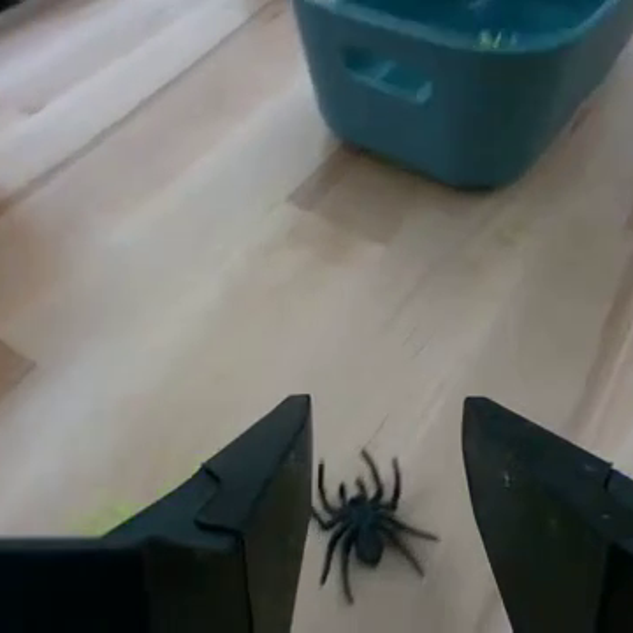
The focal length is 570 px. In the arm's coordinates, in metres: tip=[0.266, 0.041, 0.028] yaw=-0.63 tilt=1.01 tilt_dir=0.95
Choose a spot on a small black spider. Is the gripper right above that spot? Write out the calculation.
Small black spider: at (363, 524)
Going straight down, the gripper lands at: (382, 497)
Offset right in the image ≈ -0.005 m
Offset up in the image ≈ -0.007 m
Image right, in the arm's axes = (cos(yaw), sin(yaw)) = (cos(-0.63), sin(-0.63)) = (0.808, -0.589)
Image up, in the arm's axes = (-sin(yaw), cos(yaw)) = (0.589, 0.808)
Move = offset right × image right + offset up × image up = -0.005 × (0.808, -0.589) + (-0.007) × (0.589, 0.808) = (-0.008, -0.003) m
Goal = tip + move = (0.266, 0.041) + (-0.008, -0.003) = (0.258, 0.038) m
Distance to move = √((-0.008)² + (-0.003)²) = 0.009 m
Lined up (within 0.02 m)? 0.009 < 0.02, so yes
